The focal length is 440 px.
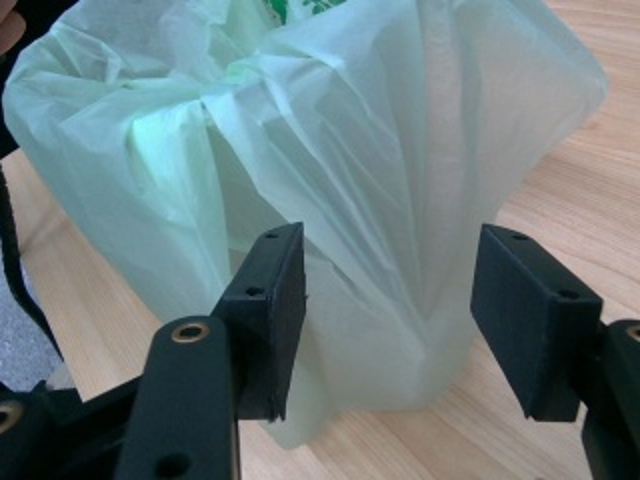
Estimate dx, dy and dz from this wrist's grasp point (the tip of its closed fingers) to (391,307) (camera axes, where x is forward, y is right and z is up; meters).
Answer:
(0.038, 0.009, -0.017)

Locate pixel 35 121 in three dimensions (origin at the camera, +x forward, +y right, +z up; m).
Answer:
(0.151, -0.095, 0.040)

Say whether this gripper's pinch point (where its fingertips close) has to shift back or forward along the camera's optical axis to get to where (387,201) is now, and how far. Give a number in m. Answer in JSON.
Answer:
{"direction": "forward", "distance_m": 0.022}

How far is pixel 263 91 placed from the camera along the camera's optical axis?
12.7 centimetres

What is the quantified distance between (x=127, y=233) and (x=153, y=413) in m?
0.112

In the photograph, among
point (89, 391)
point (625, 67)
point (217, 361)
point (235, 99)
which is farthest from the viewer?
point (625, 67)

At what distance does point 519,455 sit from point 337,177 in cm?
15.1

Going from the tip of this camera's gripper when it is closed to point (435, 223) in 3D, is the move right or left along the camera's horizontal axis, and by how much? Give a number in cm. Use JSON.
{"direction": "right", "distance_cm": 2.6}

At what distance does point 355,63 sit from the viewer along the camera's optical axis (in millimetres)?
128

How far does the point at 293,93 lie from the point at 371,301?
70 millimetres

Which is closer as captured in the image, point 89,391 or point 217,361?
point 217,361

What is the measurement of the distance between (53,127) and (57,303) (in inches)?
9.00

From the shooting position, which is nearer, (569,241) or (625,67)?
(569,241)

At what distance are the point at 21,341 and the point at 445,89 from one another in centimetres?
143.7

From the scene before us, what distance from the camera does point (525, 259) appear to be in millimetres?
83

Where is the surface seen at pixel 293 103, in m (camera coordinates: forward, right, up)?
(0.127, -0.008, 0.040)

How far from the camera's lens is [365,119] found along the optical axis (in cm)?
13.3

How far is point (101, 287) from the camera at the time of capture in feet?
1.074

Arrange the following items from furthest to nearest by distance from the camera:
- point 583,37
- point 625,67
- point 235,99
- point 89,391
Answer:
point 583,37 → point 625,67 → point 89,391 → point 235,99

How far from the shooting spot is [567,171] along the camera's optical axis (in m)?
0.263

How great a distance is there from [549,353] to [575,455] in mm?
142

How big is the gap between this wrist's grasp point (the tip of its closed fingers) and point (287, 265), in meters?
0.033

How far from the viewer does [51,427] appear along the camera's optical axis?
59 mm

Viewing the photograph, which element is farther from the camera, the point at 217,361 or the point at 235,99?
the point at 235,99

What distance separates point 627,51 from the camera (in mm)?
310

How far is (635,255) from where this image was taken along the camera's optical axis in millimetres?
217

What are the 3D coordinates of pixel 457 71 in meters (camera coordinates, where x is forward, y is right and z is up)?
(0.142, 0.046, 0.057)
